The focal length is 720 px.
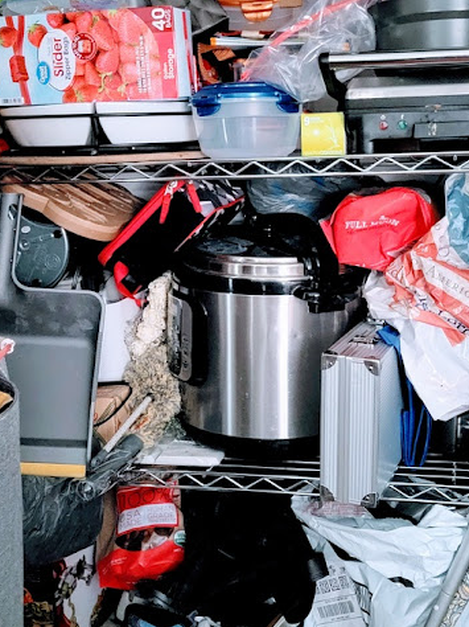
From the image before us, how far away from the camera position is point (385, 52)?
3.94 ft

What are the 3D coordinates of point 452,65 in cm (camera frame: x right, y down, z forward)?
(37, -42, 120)

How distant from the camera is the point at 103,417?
1.54 m

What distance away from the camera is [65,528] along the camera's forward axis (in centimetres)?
141

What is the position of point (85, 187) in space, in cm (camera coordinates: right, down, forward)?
(-33, -28, 161)

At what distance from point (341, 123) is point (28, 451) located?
34.0 inches

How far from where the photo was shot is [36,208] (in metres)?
1.46

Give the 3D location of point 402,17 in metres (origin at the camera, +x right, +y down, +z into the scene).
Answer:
(0.30, -0.53, 1.25)

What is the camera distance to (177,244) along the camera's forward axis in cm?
149

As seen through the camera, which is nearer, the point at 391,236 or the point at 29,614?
the point at 391,236

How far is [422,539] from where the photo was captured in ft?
4.43

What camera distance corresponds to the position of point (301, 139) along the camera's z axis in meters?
1.29

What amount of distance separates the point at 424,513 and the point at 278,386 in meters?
0.38

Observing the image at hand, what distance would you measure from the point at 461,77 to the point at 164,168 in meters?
0.57

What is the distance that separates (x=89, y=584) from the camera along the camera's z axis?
1.69 meters

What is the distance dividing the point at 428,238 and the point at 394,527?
557mm

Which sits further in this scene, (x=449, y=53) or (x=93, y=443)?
(x=93, y=443)

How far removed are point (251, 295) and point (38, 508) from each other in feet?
1.84

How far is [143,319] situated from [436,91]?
0.76 m

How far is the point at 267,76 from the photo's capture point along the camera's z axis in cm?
134
